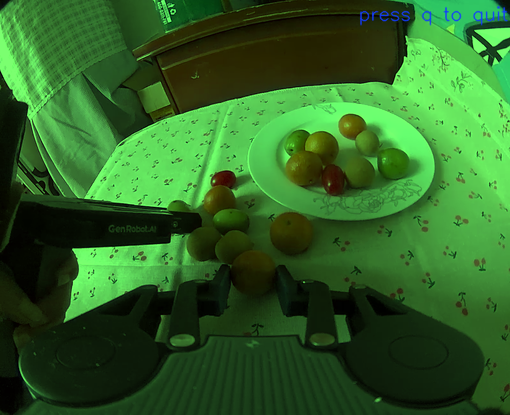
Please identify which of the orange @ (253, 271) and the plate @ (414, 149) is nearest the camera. In this photo, of the orange @ (253, 271) and the plate @ (414, 149), the one closer to the camera is the orange.
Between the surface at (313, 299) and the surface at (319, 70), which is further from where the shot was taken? Of the surface at (319, 70) and the surface at (313, 299), the one farther from the camera is the surface at (319, 70).
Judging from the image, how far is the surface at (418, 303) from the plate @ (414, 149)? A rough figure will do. From the surface at (418, 303) to the plate @ (414, 149) it is 17 cm.
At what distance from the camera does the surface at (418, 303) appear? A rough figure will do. The surface at (418, 303) is at a depth of 12 cm.
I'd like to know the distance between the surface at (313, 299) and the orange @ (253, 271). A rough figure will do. A string stretched from the surface at (313, 299) to the orange @ (253, 271) would measure 6 cm.
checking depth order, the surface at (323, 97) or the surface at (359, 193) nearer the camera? Comparing the surface at (323, 97) with the surface at (359, 193), the nearer to the camera is the surface at (359, 193).
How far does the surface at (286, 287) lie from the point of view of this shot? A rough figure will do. Along the camera's viewing axis, the surface at (286, 287) is 10 cm out.
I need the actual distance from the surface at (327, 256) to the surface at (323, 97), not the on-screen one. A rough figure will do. In the real scene, the surface at (327, 256) and the surface at (323, 97) are separated by 29 cm, point to point.
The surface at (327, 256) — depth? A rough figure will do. From where the picture was taken, the surface at (327, 256) is about 17 cm away.
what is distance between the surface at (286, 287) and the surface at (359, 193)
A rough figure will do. The surface at (286, 287) and the surface at (359, 193) sit about 13 cm from each other.
